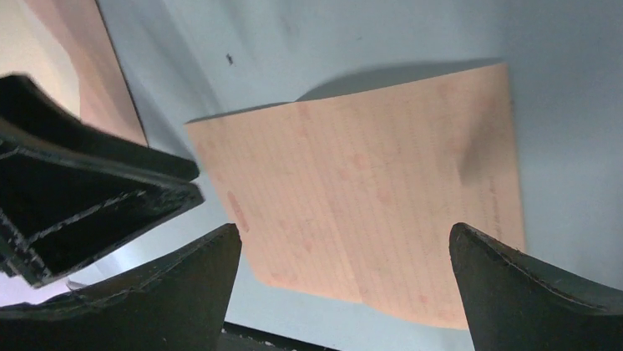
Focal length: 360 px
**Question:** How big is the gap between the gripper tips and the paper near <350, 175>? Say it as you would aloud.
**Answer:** Five centimetres.

